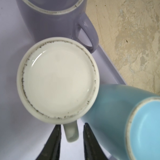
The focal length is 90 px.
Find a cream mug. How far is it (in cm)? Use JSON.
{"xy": [58, 80], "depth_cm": 8.2}
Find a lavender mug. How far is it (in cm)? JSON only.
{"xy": [58, 23], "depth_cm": 9.3}
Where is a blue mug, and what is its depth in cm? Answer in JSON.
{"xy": [116, 110], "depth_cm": 7.7}
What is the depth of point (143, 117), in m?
0.067
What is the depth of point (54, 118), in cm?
8.0
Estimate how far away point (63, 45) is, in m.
0.086
